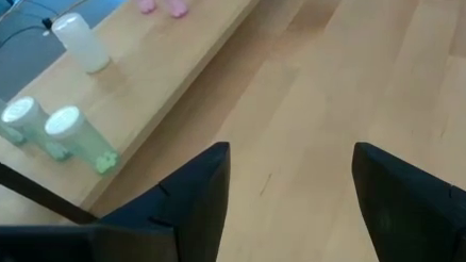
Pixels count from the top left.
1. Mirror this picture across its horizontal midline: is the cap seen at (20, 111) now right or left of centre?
left
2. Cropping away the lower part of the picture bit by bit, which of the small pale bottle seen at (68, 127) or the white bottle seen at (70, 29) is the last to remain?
the white bottle
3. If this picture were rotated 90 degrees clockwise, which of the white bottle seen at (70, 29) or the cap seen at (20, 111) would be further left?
the cap
